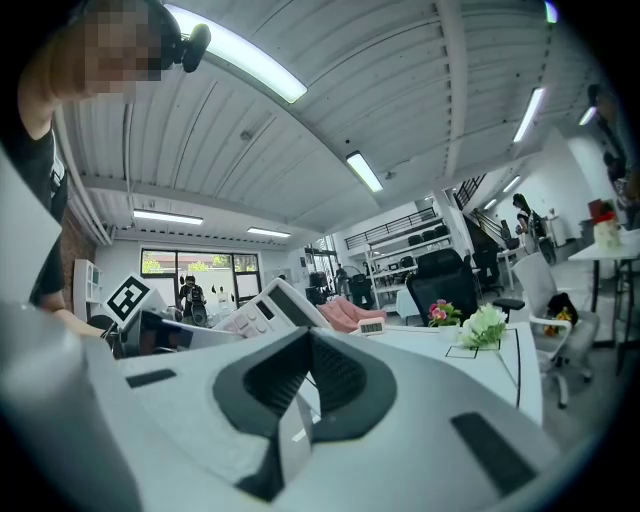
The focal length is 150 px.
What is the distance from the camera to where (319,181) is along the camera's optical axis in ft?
8.288

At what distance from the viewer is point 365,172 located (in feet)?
6.464

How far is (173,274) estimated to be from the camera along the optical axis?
3017mm

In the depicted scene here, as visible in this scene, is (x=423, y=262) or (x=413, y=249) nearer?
(x=423, y=262)

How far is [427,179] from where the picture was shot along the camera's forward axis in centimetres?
282.1

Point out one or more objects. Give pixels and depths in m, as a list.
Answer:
- calculator (263, 311): 0.168 m

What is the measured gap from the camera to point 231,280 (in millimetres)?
4242

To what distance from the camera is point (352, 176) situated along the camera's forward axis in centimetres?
232.8

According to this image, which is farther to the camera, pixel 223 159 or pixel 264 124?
pixel 223 159

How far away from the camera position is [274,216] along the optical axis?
3.343m

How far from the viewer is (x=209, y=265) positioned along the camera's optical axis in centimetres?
380.1

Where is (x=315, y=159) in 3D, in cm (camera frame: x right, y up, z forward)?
(4.1, 142.4, 200.2)

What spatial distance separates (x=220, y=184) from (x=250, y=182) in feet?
1.590

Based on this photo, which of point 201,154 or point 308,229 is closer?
point 201,154

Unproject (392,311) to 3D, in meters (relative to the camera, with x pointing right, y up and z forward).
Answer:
(1.811, -1.257, 3.086)

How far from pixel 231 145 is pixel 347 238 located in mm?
4079

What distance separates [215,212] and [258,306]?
3.307 m

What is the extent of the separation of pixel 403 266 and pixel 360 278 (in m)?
1.003
